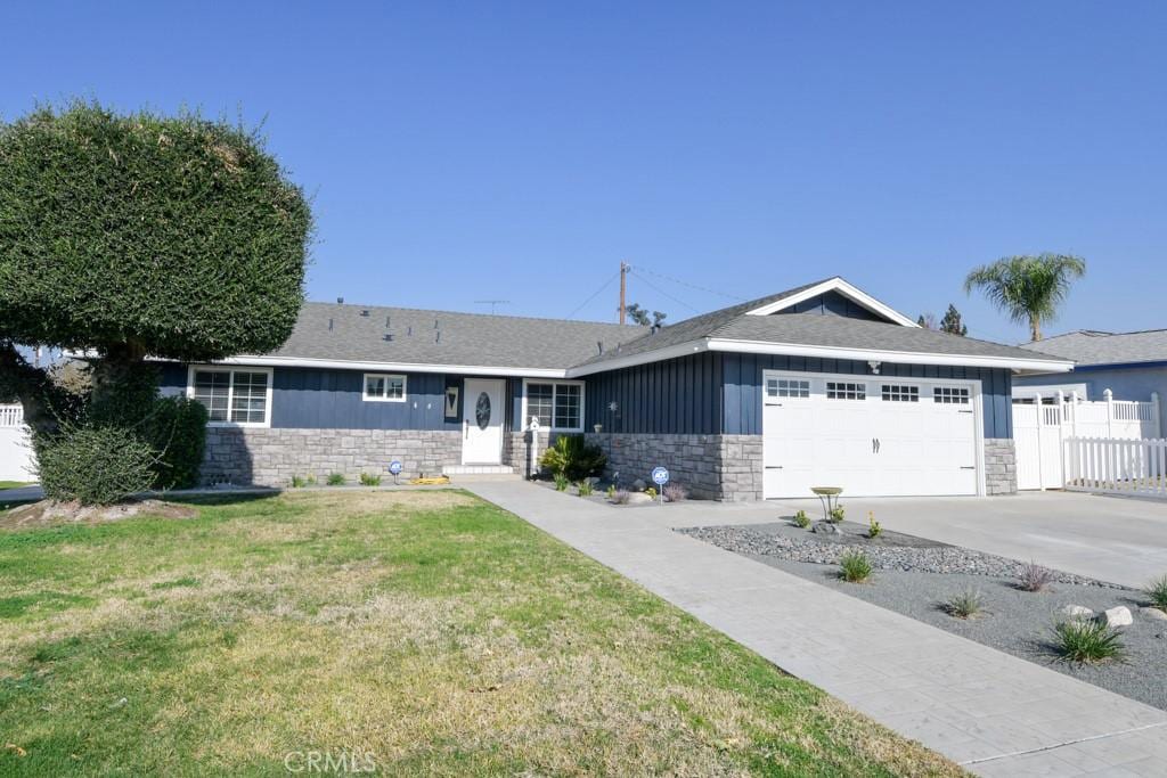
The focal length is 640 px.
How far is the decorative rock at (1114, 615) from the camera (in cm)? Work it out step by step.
Endpoints: (1098, 616), (1133, 616)
Physical span ≈ 26.3 cm
Apparent span = 1133 - 1098 = 35 px
Distance from the camera = focal length · physical span / apparent span = 640 · 26.3 / 35 = 480.9 cm
